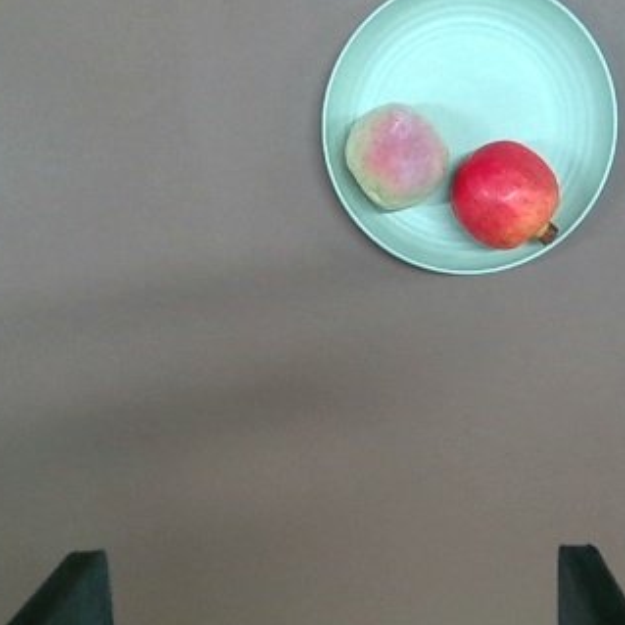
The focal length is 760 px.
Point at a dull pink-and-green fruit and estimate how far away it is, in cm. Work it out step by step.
Pixel: (394, 151)
Edges: (368, 114), (425, 199)
Size in the image = √((425 - 368)² + (199 - 114)²) = 102 px
True size ≈ 7.3 cm
Depth = focal length · true size / size in the image = 760 · 7.3 / 102 = 54.4 cm
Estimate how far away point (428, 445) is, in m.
0.65
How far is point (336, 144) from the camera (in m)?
0.59
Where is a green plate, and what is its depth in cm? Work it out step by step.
Pixel: (482, 53)
Edges: (322, 124), (616, 124)
Size in the image = 616 - 322 = 294 px
True size ≈ 22.6 cm
Depth = focal length · true size / size in the image = 760 · 22.6 / 294 = 58.4 cm
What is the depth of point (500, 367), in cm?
63.4
